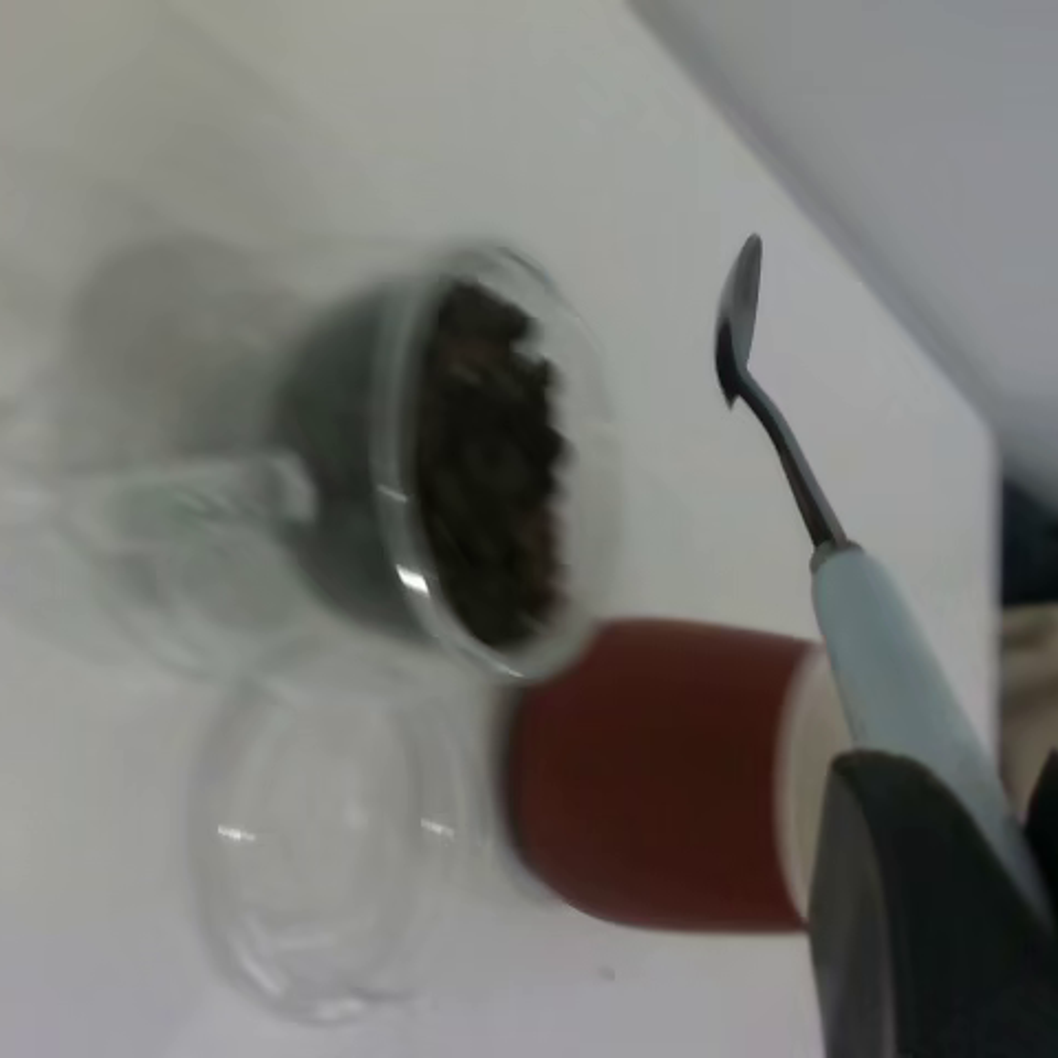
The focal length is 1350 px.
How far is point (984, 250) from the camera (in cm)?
66.1
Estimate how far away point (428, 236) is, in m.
0.38
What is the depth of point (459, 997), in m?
0.38
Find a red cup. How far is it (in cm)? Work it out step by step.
Location: (666, 765)
Edges: (648, 927), (696, 625)
Apparent size = √((696 - 648)² + (927 - 625)²) = 306 px
Physical size ≈ 8.6 cm
Depth = focal length × physical size / apparent size = 1350 × 8.6 / 306 = 37.9 cm
